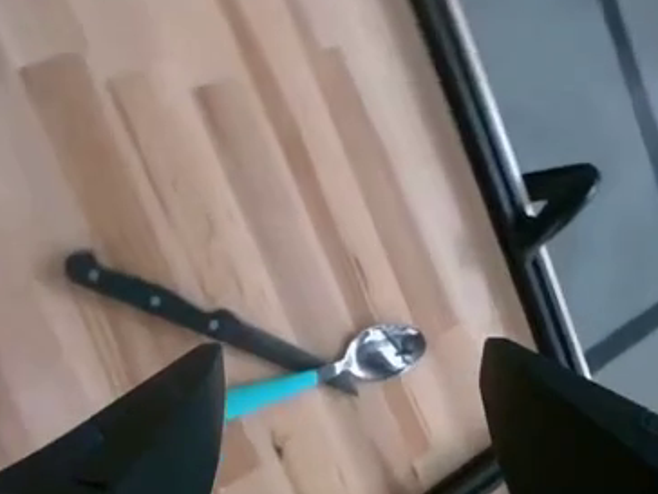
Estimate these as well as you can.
Question: How far is the spot at (611, 319) from me, looking through this camera?
Answer: Its depth is about 171.3 cm.

Question: I want to know how far the spot at (127, 167) is from the spot at (460, 386).
Answer: Around 29.2 cm.

Question: What's the depth of the spot at (563, 66) in this frame?
Answer: It's roughly 165.9 cm from the lens.

Question: What's the distance from my viewpoint to the spot at (460, 386)?
Answer: That's 45.7 cm.

